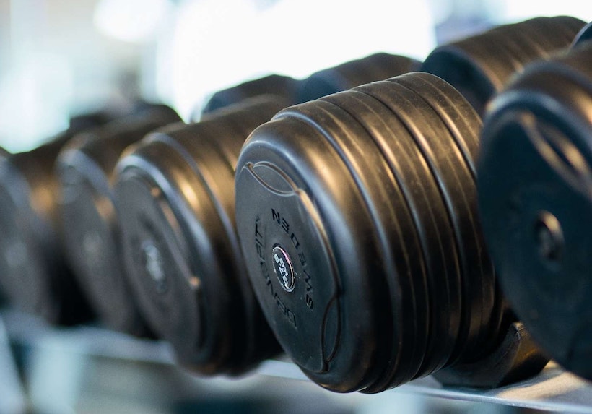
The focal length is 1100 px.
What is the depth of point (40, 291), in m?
0.963
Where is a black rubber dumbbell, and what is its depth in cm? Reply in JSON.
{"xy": [377, 239], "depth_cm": 57.9}
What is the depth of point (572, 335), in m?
0.514
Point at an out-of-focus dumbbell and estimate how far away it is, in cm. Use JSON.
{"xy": [193, 239], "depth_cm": 71.8}
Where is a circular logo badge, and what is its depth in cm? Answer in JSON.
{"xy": [283, 268], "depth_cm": 63.0}
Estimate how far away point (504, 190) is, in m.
0.525
